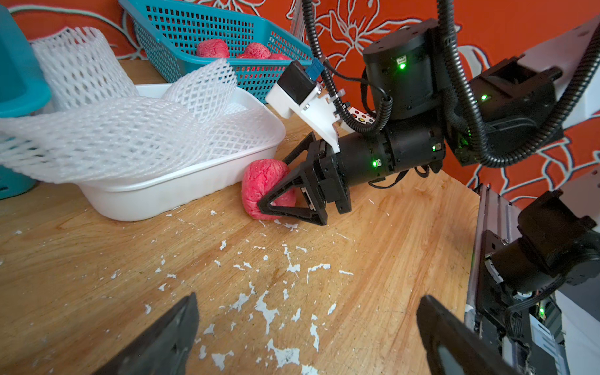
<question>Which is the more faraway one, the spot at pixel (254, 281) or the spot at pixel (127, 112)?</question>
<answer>the spot at pixel (254, 281)</answer>
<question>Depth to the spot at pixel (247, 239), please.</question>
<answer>about 0.267 m</answer>
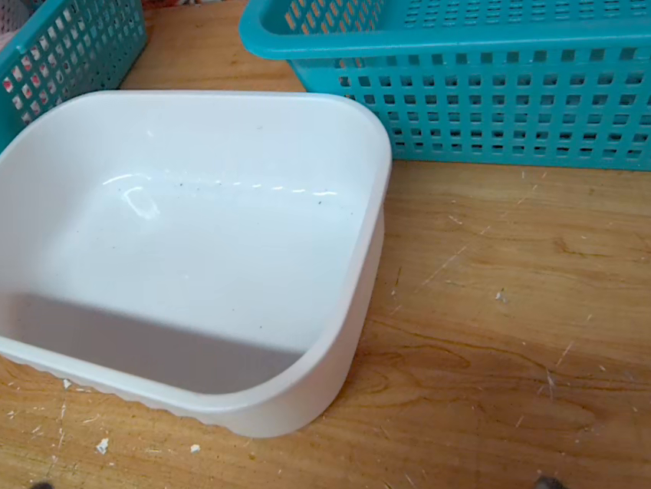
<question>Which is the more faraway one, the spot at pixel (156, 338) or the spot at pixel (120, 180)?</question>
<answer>the spot at pixel (120, 180)</answer>
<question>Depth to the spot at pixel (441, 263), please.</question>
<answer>about 0.280 m</answer>
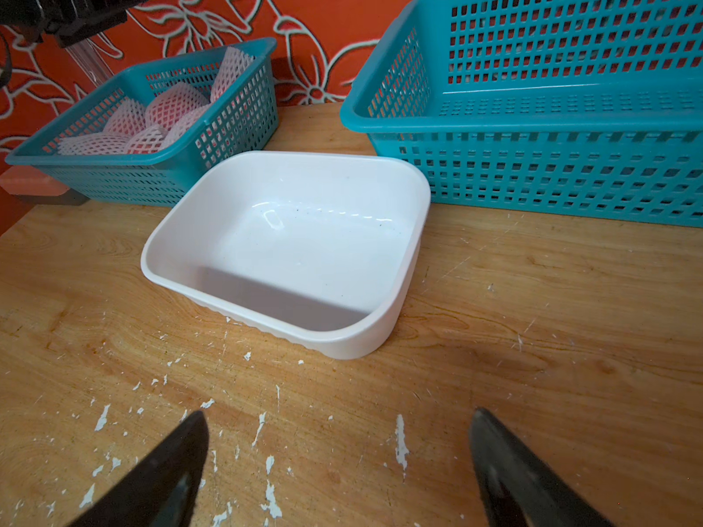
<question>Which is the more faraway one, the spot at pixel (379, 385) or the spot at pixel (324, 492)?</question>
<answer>the spot at pixel (379, 385)</answer>
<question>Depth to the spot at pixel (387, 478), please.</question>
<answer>about 0.187 m</answer>
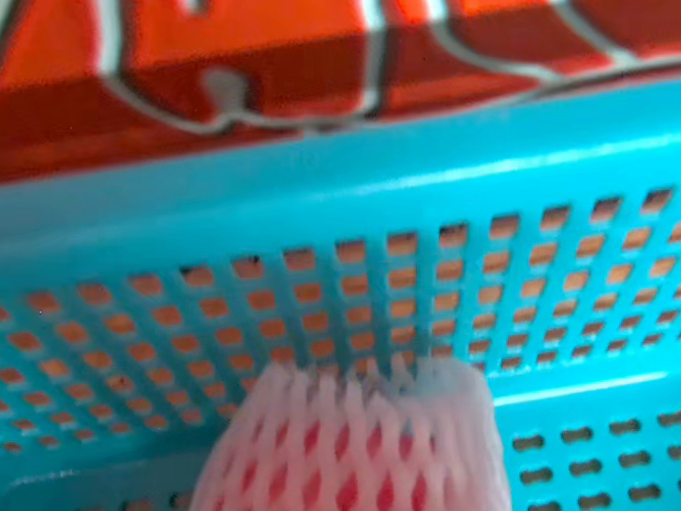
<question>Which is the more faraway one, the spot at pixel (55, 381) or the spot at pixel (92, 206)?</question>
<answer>the spot at pixel (55, 381)</answer>
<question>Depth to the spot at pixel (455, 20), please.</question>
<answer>about 0.181 m</answer>
